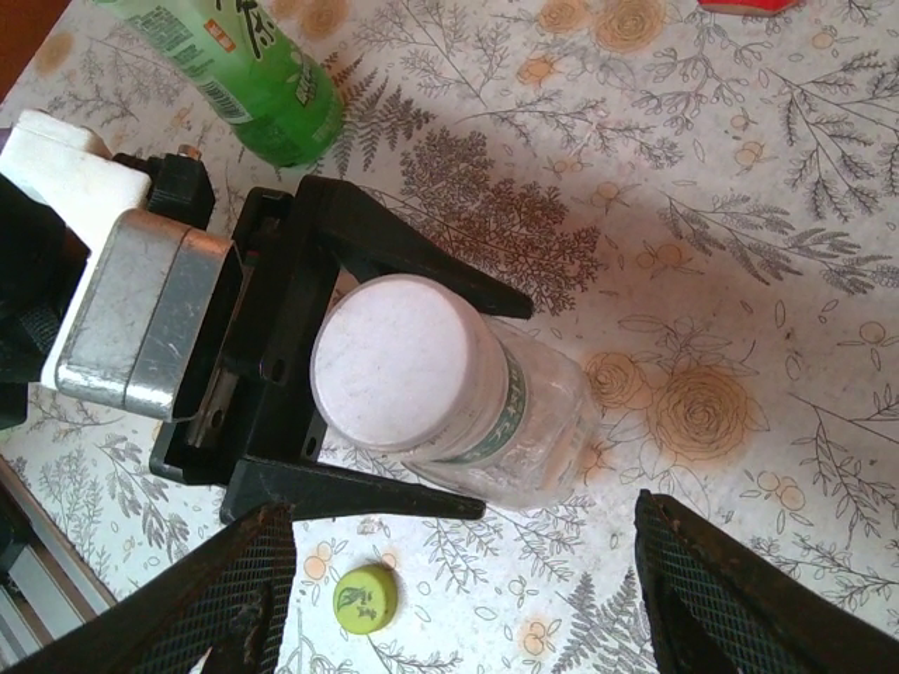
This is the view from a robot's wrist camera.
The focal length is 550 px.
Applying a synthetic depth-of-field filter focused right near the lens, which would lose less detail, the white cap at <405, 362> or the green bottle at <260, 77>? The white cap.
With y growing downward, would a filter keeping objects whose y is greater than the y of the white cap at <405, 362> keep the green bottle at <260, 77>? No.
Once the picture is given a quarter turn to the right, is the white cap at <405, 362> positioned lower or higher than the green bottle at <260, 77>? Lower.
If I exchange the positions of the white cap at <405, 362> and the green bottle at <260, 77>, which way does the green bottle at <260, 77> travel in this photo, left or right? Right.
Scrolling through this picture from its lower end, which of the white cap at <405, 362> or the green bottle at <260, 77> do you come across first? The white cap.
